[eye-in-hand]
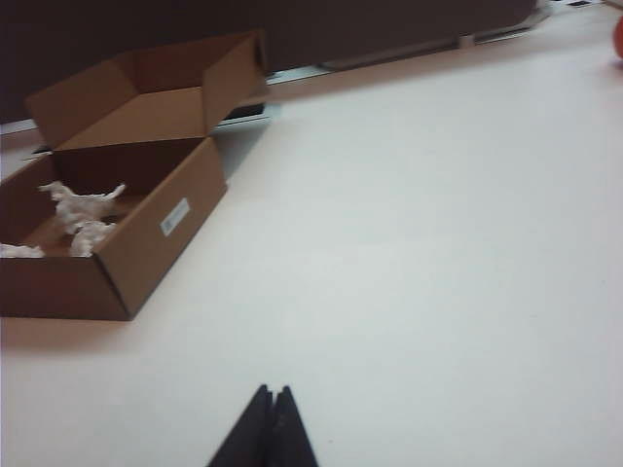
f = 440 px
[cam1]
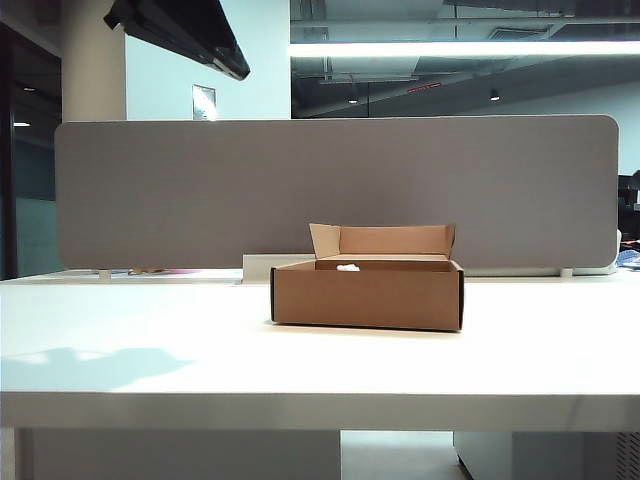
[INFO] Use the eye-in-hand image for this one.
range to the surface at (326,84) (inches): 27.4
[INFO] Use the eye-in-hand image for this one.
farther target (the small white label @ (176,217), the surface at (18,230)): surface at (18,230)
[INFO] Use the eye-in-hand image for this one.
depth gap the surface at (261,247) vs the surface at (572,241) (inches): 2.6
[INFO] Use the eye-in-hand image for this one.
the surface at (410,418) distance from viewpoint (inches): 8.8
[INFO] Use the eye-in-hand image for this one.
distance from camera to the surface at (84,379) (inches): 11.3
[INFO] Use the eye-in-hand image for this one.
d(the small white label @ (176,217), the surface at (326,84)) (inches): 16.1
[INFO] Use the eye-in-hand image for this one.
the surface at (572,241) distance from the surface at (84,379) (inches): 13.3
